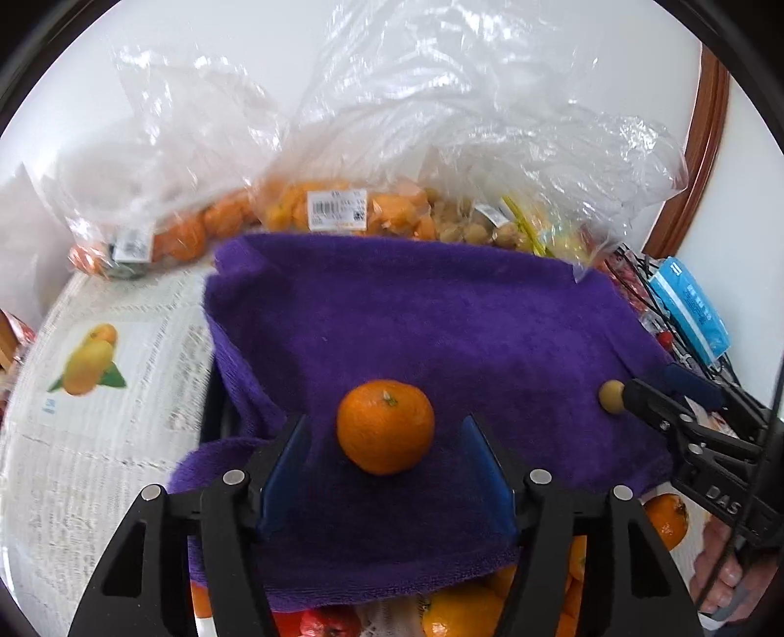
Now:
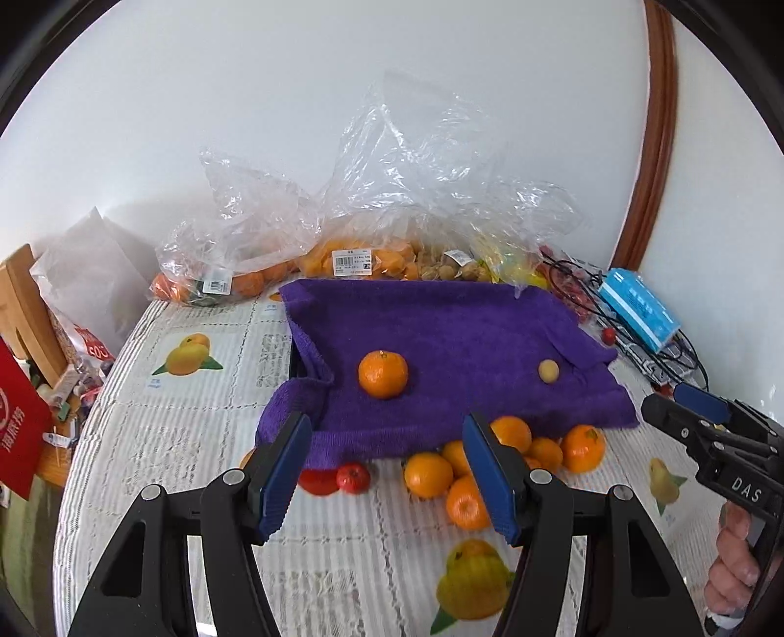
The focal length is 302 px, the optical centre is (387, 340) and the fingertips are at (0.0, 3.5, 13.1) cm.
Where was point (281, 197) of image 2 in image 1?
[222, 100]
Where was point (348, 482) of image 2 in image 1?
[317, 634]
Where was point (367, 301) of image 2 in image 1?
[357, 270]
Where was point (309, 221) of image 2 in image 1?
[264, 133]
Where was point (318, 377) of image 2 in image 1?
[260, 427]
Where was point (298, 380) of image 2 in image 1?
[216, 445]
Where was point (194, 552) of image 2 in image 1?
out of view
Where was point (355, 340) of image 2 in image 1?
[334, 339]
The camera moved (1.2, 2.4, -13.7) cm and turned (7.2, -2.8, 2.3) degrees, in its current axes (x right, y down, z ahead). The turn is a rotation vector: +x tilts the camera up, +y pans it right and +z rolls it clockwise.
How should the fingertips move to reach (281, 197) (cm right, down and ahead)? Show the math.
Same point in image 1: (222, 100)
Lens distortion: too large to triangulate
Estimated depth ≈ 27.0 cm
Right of the camera ≈ -10.8 cm
Down from the camera ≈ -14.6 cm
Offset = (right, down, depth) - fingertips = (-10.8, -14.6, 27.0) - (0.0, 3.5, 13.1) = (-10.8, -18.1, 13.9) cm
Between the fingers? no
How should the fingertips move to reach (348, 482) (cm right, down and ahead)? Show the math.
Same point in image 1: (317, 634)
Lens distortion: too large to triangulate
Estimated depth ≈ 19.1 cm
Right of the camera ≈ -2.7 cm
Down from the camera ≈ 9.9 cm
Offset = (right, down, depth) - fingertips = (-2.7, 9.9, 19.1) - (0.0, 3.5, 13.1) = (-2.7, 6.4, 6.0) cm
Between the fingers? no
